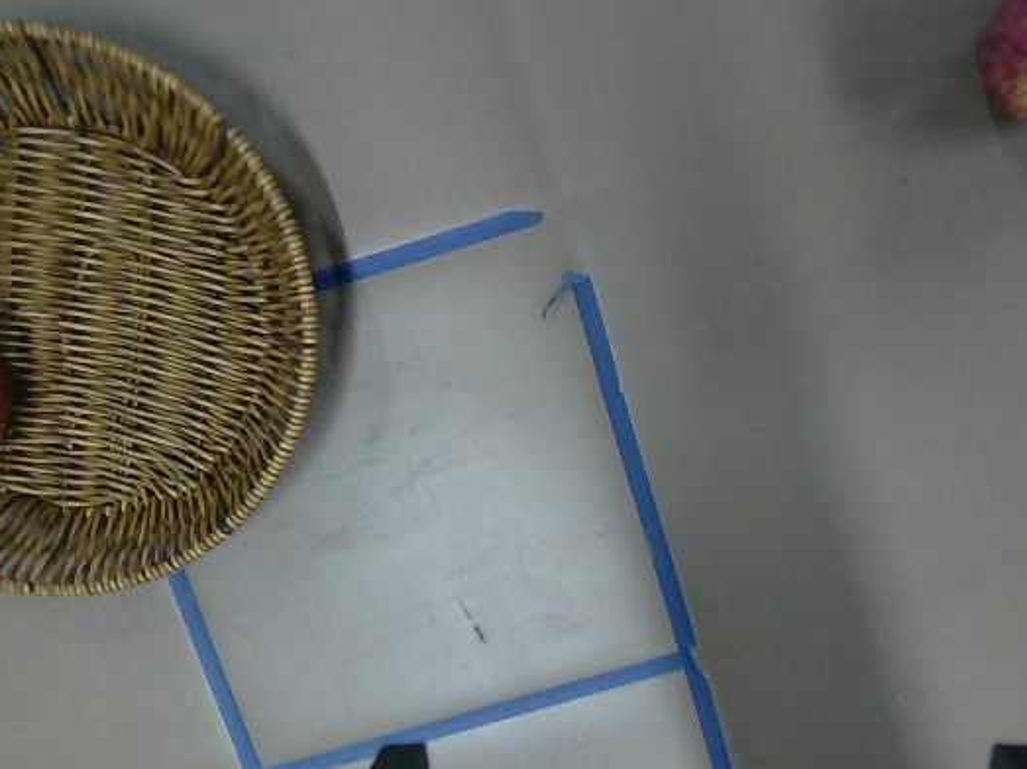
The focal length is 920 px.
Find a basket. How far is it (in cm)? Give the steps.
Pixel: (148, 303)
Edges: (149, 63), (149, 579)
Size in pixels = 579 − 63 = 516 px
Real size ≈ 21.8 cm
Distance = focal length × real size / size in pixels = 920 × 21.8 / 516 = 38.9 cm
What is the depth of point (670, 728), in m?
0.468
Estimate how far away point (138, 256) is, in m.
0.415
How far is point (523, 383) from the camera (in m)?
0.437
